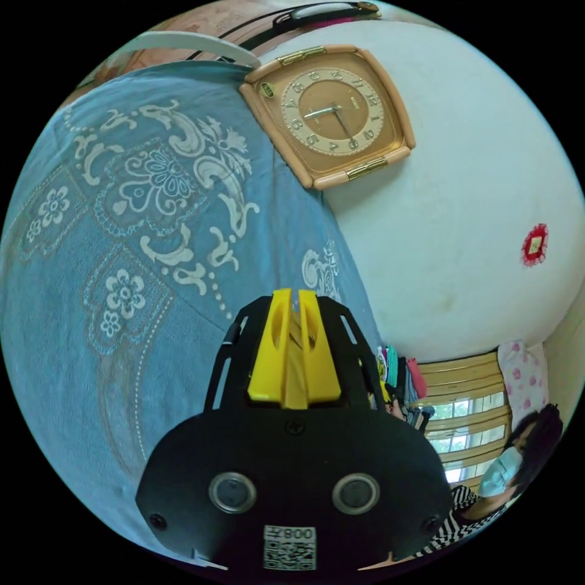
[request] Does the point at (349, 289) fall at a range of less than 50cm from the camera?
[reply] no
[request] What distance separates the point at (431, 281) from the point at (415, 223), in centimeters?
[reply] 52.7
[request] how far away is the point at (394, 247) from the point at (369, 284)
(in centimeters)
[reply] 37.9
[request] Looking at this photo, what's the depth of the point at (395, 375), in centimeters?
[reply] 147.7
